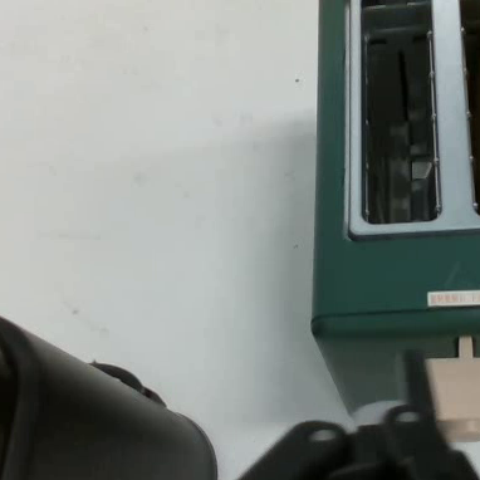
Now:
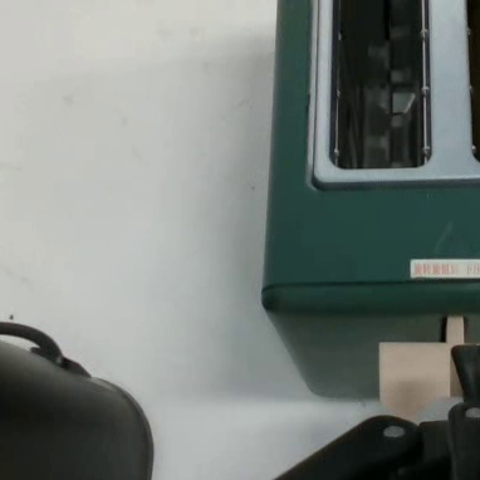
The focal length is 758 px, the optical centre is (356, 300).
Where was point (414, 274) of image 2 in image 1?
[430, 303]
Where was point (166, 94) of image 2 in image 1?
[220, 171]
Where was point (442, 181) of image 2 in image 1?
[451, 231]
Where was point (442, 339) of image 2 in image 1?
[456, 356]
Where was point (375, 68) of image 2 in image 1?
[397, 143]
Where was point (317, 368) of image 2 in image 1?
[355, 390]
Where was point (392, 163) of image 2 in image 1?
[413, 219]
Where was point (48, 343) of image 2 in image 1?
[131, 378]
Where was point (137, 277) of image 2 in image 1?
[199, 324]
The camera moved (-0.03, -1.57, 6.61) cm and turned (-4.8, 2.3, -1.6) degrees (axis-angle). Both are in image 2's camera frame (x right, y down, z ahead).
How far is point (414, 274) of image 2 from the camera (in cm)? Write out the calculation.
In image 1: (430, 303)
Lens distortion: small
Without the rotation = (430, 303) rotated by (4.8, -2.3, 1.6) degrees = (400, 241)
Parallax in y = 241 - 274 = -33 px
Pixels from centre = 241 - 300 = -59 px
Depth = (focal length · move down - pixels from centre · move ahead) / parallax = (758 · (-1.57) - (-59) · 6.61) / (-33) = (-1190.06 - (-389.99)) / (-33) = -800.07 / (-33) = 24.2 cm
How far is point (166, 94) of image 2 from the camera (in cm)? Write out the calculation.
In image 1: (220, 171)
Lens distortion: small
Without the rotation = (220, 171) rotated by (4.8, -2.3, 1.6) degrees = (190, 99)
Parallax in x = 190 - 166 = 24 px
Pixels from centre = 190 - 356 = -166 px
Depth = (focal length · move right - pixels from centre · move ahead) / parallax = (758 · (-0.03) - (-166) · 6.61) / 24 = (-22.74 - (-1097.26)) / 24 = 1074.52 / 24 = 44.8 cm
